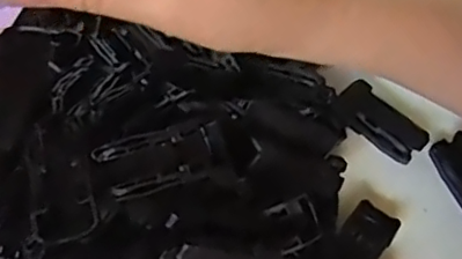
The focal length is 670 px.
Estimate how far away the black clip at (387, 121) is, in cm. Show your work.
Endpoints: (344, 88), (419, 150)
Real size ≈ 4.7 cm
Size in the image = √((419 − 344)² + (150 − 88)²) = 97 px
Distance = focal length × real size ÷ size in the image = 670 × 4.7 ÷ 97 = 32.5 cm
